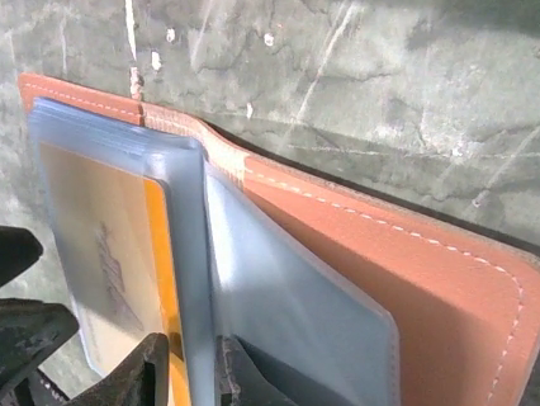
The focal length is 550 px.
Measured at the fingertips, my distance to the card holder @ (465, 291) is 7.7 centimetres.
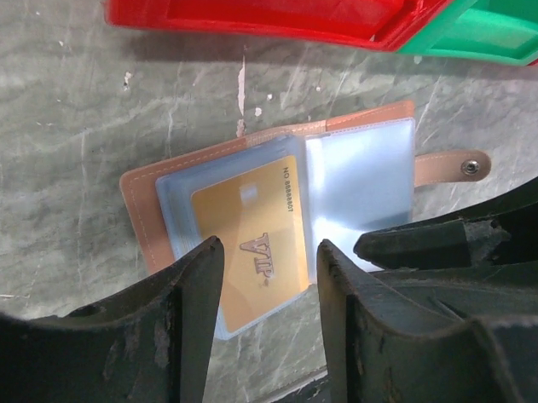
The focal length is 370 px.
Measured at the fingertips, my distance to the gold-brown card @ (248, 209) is 2.9 centimetres.
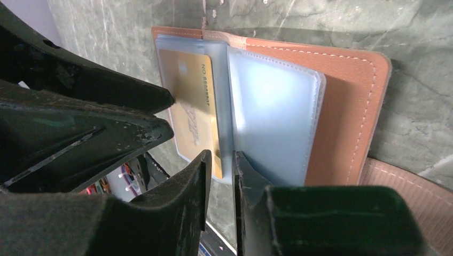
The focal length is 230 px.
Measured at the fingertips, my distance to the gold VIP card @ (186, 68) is 5.9 centimetres.
